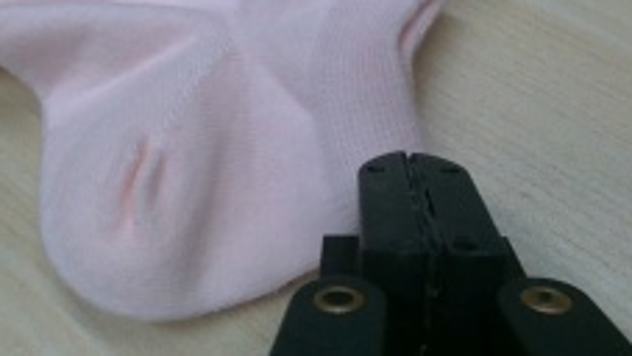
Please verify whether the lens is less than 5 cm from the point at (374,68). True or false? false
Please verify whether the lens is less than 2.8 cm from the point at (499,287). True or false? false
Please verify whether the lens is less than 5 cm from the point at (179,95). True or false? false
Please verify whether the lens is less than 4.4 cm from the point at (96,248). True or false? false
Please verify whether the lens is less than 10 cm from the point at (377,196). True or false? true
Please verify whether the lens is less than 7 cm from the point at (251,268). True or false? false
